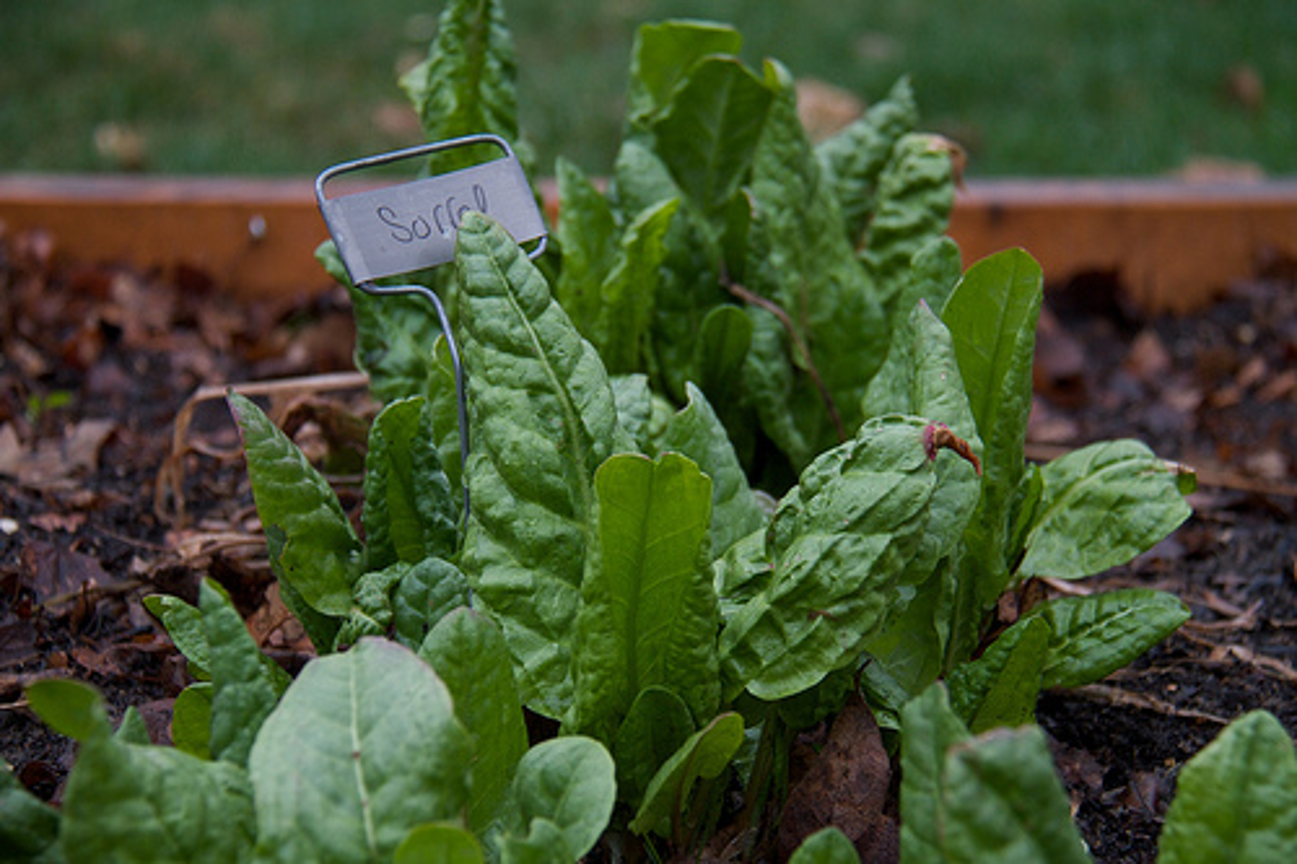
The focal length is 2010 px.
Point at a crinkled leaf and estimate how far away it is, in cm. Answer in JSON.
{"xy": [530, 457], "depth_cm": 73.4}
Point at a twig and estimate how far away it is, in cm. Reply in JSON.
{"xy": [795, 341], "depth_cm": 94.5}
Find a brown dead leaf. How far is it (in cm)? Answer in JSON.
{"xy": [844, 790], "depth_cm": 73.7}
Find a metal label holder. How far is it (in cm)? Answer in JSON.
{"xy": [429, 229], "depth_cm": 82.0}
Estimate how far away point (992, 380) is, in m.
0.802
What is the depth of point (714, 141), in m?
0.985
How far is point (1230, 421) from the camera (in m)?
1.255
